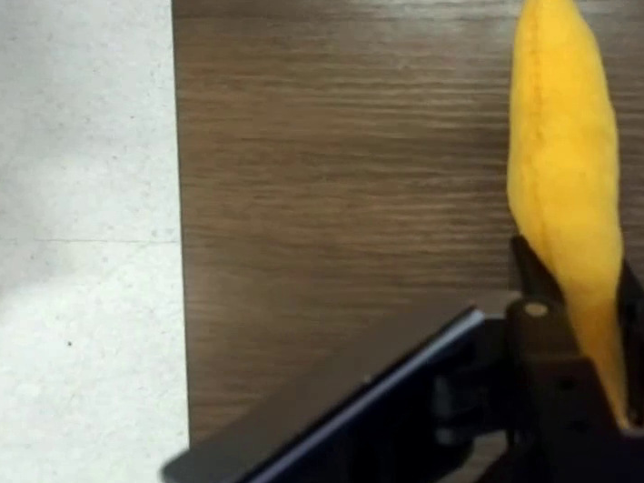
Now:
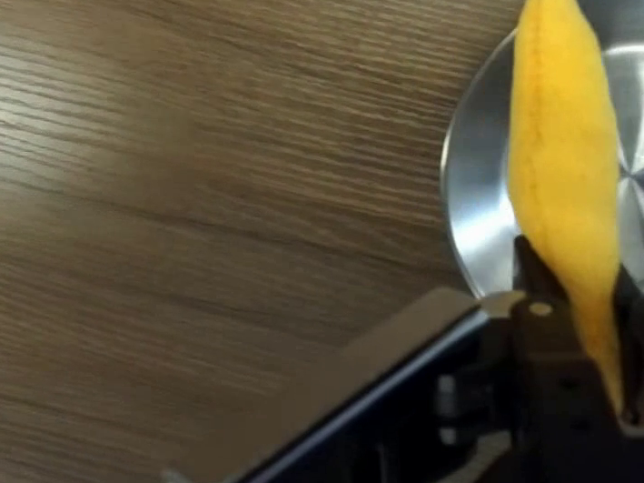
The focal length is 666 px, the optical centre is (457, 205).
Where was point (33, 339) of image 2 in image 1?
out of view
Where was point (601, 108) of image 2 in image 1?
moved
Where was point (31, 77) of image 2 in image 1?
hidden
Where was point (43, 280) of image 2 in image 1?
out of view
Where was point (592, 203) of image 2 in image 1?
moved
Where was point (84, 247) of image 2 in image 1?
out of view
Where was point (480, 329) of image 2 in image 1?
on the gripper
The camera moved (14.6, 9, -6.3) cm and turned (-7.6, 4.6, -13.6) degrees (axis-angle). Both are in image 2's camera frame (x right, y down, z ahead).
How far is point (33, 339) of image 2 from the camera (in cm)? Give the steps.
In image 1: out of view, so can't triangulate
Depth by eye ≈ 29.0 cm
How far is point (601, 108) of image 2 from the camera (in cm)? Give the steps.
In image 1: it moved, so can't triangulate
Depth by eye ≈ 16.5 cm
